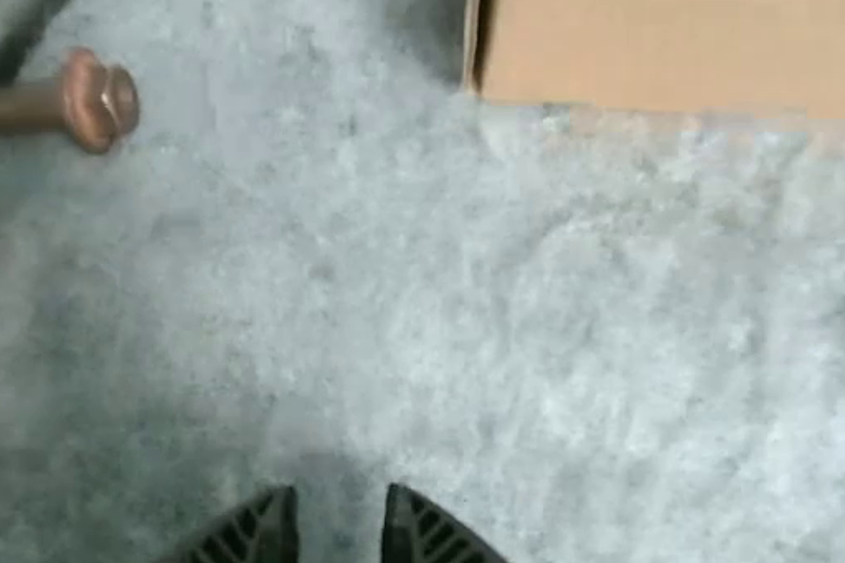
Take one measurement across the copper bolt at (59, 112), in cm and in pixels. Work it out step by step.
Physical size ~ 2.9 cm
Edge pixels: (5, 133), (135, 83)
Size in pixels = sqrt((135 - 5)**2 + (133 - 83)**2) = 139 px
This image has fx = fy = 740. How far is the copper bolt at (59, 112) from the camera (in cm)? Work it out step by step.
Depth = focal length * physical size / size in pixels = 740 * 2.9 / 139 = 15.4 cm
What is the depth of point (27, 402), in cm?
14.6
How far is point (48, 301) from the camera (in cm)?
14.9
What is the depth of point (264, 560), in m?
0.111
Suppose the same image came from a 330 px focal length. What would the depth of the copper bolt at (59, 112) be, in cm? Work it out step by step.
Depth = focal length * physical size / size in pixels = 330 * 2.9 / 139 = 6.9 cm
